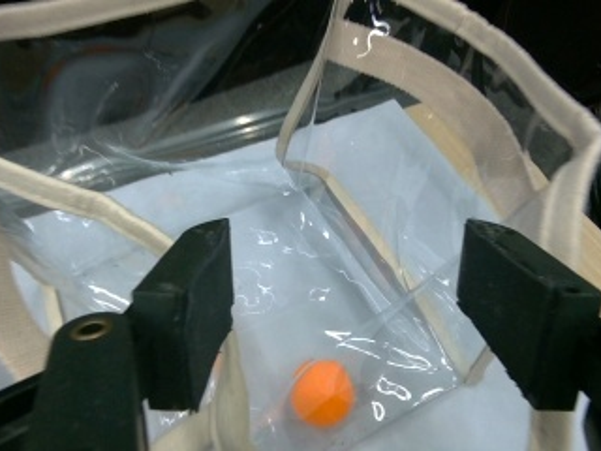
<question>distance from camera to point column 153, row 344, in m? Round it. Answer in a sentence.</question>
<answer>From the lens, point column 153, row 344 is about 0.07 metres away.</answer>
<question>Where along the depth axis is point column 511, row 264, counting from the camera, in m? Round it. Tell me briefly.</question>
<answer>The depth of point column 511, row 264 is 0.08 metres.</answer>
<question>what depth is point column 17, row 354 at
I need it in m. Round it. Answer in a sentence.</question>
<answer>The z-distance from the camera to point column 17, row 354 is 0.15 metres.</answer>
<question>Depth to point column 299, row 224, please. I need it in m. Round it. Answer in a sentence.</question>
<answer>The photo places point column 299, row 224 at a depth of 0.35 metres.</answer>
<question>Taking depth into account, what's the distance between point column 17, row 354 and point column 156, row 111, in m? Round it. Answer in a sentence.</question>
<answer>Point column 17, row 354 and point column 156, row 111 are 0.14 metres apart.</answer>
<question>Which has the larger distance to the camera, point column 493, row 267 or point column 551, row 91? Answer in a sentence.</question>
<answer>Between point column 493, row 267 and point column 551, row 91, the more distant from the lens is point column 551, row 91.</answer>
